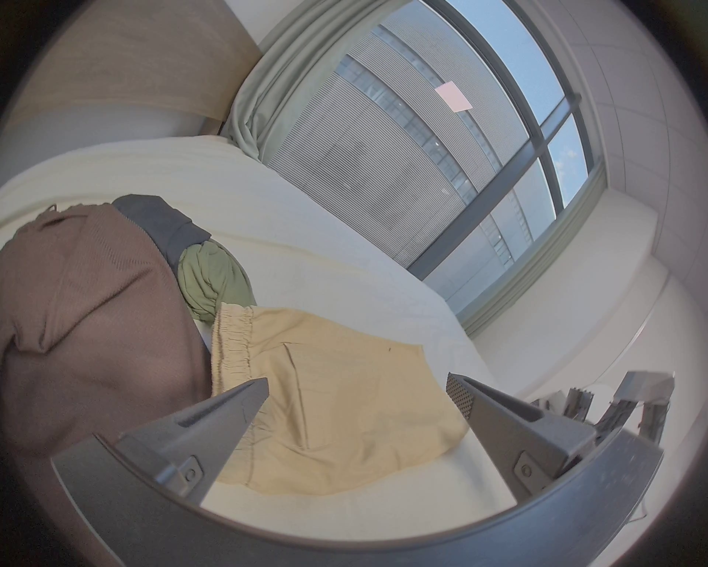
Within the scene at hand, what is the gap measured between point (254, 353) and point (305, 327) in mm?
86

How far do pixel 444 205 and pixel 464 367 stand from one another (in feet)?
3.663

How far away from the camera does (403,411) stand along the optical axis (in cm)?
27.3

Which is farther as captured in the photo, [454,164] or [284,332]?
[454,164]

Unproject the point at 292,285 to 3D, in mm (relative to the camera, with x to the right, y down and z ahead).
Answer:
(-113, 1, 349)

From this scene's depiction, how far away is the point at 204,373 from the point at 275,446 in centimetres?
9.2

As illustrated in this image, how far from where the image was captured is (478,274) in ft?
5.159

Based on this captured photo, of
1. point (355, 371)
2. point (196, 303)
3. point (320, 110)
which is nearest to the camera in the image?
point (196, 303)

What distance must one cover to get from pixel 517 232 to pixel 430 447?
1.936 m

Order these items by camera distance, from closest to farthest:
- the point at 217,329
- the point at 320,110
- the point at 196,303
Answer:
the point at 217,329 < the point at 196,303 < the point at 320,110

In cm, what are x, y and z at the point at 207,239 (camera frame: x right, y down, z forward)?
(-20.4, -6.3, 22.2)

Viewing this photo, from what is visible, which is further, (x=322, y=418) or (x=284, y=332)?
(x=284, y=332)

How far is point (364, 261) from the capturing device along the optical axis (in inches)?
30.09

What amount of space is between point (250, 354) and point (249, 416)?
105mm

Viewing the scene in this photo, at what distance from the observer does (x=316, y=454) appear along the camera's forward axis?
0.129 meters

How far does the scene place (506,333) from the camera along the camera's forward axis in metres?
1.615

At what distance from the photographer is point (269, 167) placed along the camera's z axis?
3.172ft

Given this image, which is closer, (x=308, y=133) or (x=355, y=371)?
(x=355, y=371)

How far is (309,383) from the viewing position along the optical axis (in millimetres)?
179

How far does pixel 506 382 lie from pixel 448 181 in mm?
1869

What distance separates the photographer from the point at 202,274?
184mm

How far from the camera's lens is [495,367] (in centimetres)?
156.1

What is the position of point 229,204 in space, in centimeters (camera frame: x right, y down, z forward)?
(-28.6, -18.5, 37.6)
